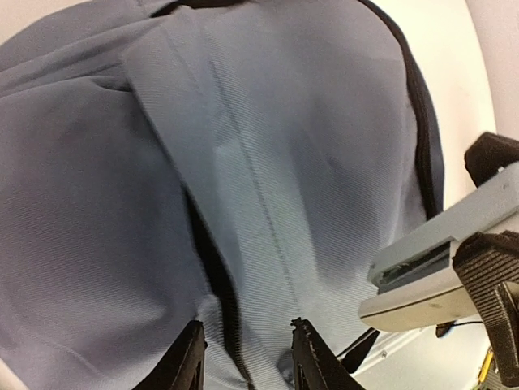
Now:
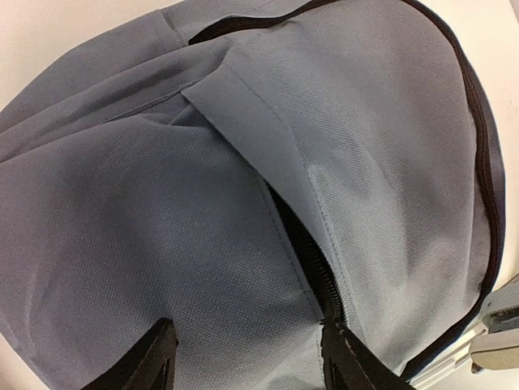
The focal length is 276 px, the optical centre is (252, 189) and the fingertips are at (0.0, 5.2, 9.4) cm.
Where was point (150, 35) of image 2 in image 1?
[118, 8]
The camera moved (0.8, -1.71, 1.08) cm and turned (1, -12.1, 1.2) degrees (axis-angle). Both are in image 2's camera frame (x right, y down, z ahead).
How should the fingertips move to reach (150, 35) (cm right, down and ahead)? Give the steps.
Same point in image 1: (118, 8)
Lens distortion: too large to triangulate
Depth by eye ≈ 15.5 cm
Right of the camera ≈ -6.8 cm
Down from the camera ≈ -10.2 cm
Offset = (right, down, depth) - fingertips = (-6.8, -10.2, 15.5) - (0.0, 5.2, 9.4) = (-6.8, -15.4, 6.1) cm
Between the fingers? no
